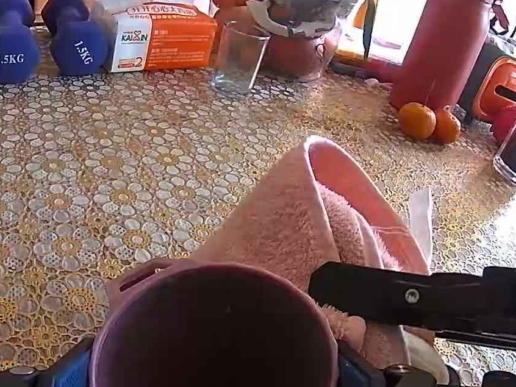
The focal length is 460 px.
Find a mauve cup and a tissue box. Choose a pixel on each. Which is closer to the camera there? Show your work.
Mauve cup: pixel (214, 367), depth ≈ 15.9 cm
Tissue box: pixel (162, 32), depth ≈ 48.2 cm
Compare the depths: 15.9 < 48.2
Closer: mauve cup
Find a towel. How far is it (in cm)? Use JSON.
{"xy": [308, 209], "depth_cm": 17.9}
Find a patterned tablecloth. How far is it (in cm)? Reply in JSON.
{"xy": [34, 197], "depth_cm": 32.3}
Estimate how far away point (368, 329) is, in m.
0.154
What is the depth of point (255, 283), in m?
0.139
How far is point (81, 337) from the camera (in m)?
0.251
